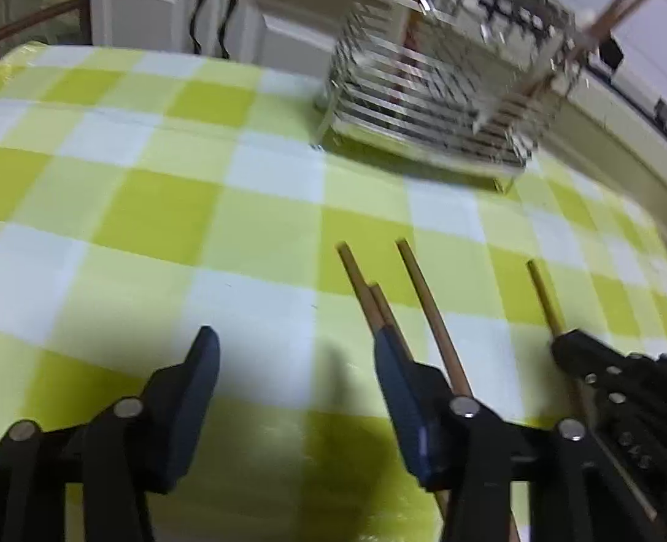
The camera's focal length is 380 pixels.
- range to the spot at <433, 520>: 12.8 cm
- which farther the spot at <557, 192> or the spot at <142, 210>: The spot at <557, 192>
- farther target (the spot at <608, 237>, the spot at <18, 69>): The spot at <608, 237>
- range the spot at <608, 237> to the spot at <18, 69>: 58.8 cm
